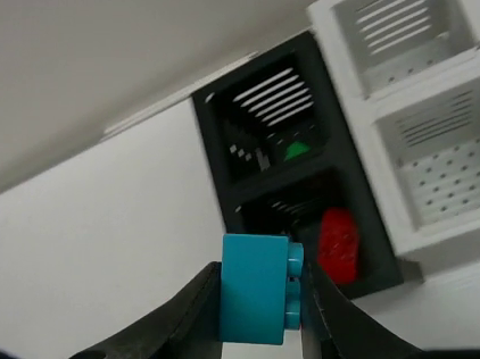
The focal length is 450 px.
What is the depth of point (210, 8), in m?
0.435
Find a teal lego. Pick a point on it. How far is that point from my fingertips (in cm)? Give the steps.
Where the fingertips would meet: at (262, 268), depth ~ 14.9 cm
Teal lego: at (259, 289), depth ~ 12.6 cm
Forward = object depth - fingertip depth = 12.6 - 14.9 = -2.3 cm
Right of the fingertips ~ 0.0 cm
Down from the fingertips ~ 0.3 cm
Straight-line distance = sqrt(forward**2 + right**2 + down**2) = sqrt((-2.3)**2 + 0.0**2 + 0.3**2) = 2.3 cm
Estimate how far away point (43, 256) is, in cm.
58.0
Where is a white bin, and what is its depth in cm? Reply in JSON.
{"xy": [447, 105], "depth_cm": 29.5}
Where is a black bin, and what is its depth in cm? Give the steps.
Pixel: (288, 161)
Opposite edges: (220, 206), (358, 155)
Span in pixels = sqrt((358 - 220)**2 + (206 - 155)**2) = 147 px
Physical span ~ 10.5 cm
Distance from the camera = focal length * physical span / span in pixels = 450 * 10.5 / 147 = 32.1 cm
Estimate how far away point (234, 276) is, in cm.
12.7
